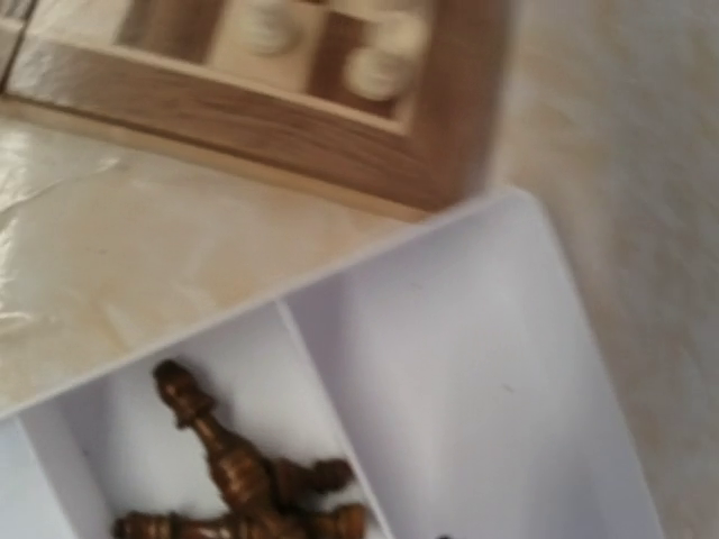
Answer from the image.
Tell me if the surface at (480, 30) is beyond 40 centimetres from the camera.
No.
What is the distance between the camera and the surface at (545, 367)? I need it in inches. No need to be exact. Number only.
8
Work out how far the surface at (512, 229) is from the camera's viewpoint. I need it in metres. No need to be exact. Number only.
0.18
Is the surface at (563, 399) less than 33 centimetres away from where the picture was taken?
Yes.
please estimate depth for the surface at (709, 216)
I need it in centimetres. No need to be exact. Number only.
22
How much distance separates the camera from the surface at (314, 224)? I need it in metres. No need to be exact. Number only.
0.19
